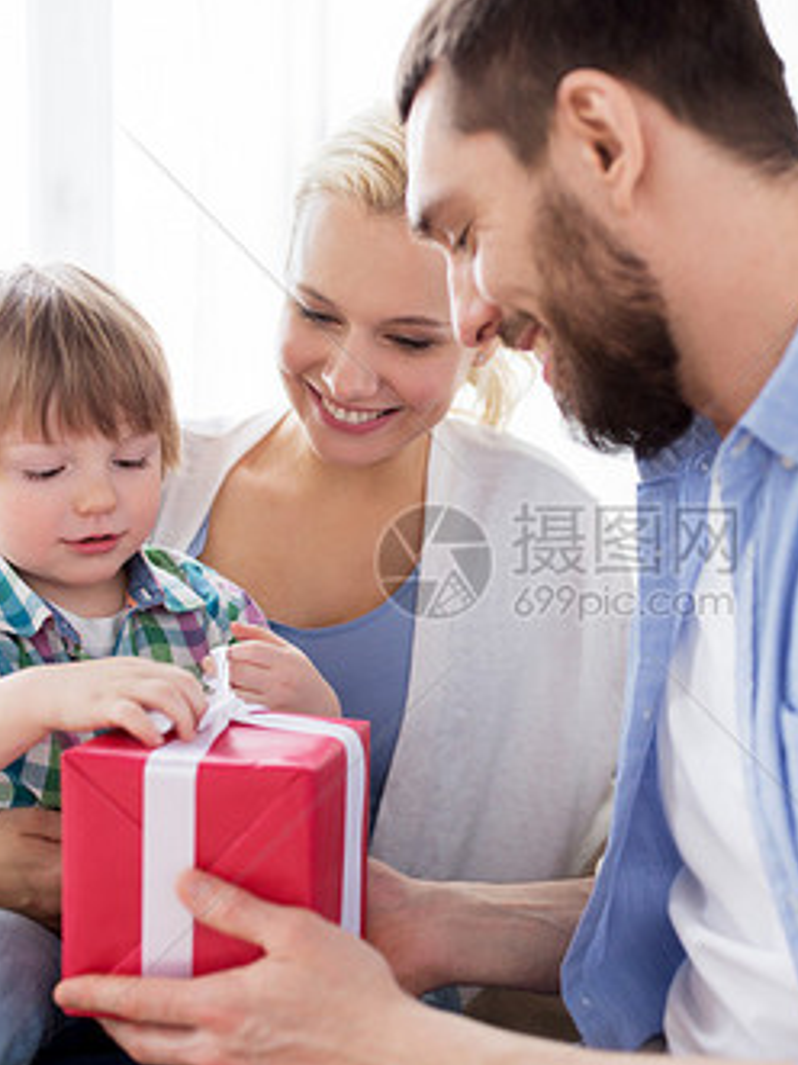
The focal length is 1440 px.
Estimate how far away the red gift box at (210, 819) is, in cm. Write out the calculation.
Endpoints: (62, 844), (366, 844)
Physical span ≈ 20.1 cm
Span in pixels = 366 - 62 = 304 px
Distance from the camera = focal length * physical span / span in pixels = 1440 * 20.1 / 304 = 95.2 cm
